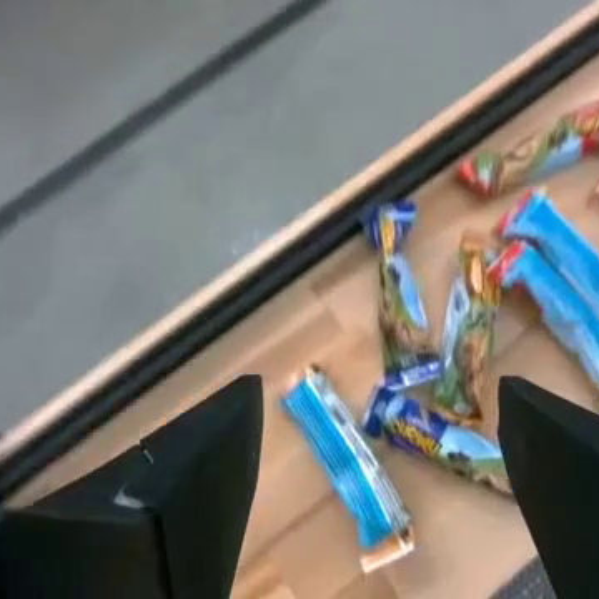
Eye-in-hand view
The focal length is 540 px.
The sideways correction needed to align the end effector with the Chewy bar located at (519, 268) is 11.2 centimeters right.
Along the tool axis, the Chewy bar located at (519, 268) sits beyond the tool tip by 24.2 centimeters.
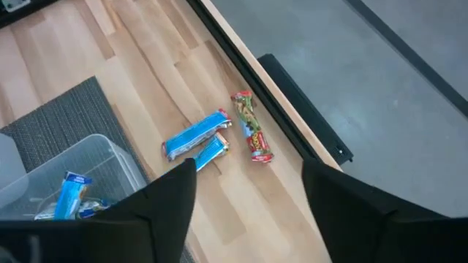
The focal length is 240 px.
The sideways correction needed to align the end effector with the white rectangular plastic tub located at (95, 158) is 23.8 centimeters left.
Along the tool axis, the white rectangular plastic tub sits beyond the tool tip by 25.5 centimeters.
